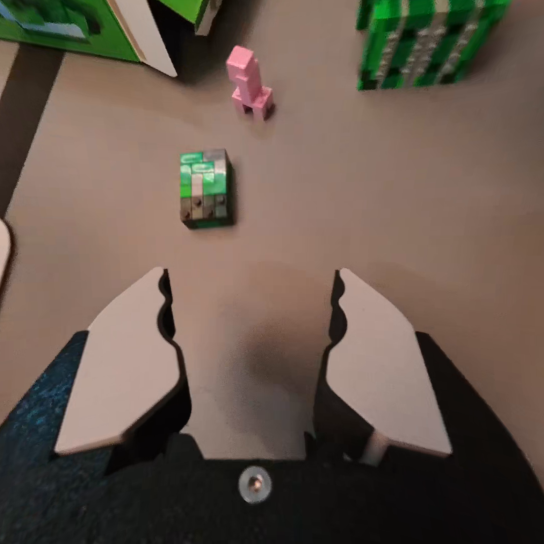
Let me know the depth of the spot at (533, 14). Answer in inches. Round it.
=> 8 in.
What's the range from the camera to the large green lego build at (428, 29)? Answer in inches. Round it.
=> 7 in.
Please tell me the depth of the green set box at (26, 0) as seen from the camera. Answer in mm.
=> 198 mm.
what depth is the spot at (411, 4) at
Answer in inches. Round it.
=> 7 in.
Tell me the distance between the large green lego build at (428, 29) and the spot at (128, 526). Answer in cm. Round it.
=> 24 cm.
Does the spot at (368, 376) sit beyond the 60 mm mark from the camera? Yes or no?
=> Yes.
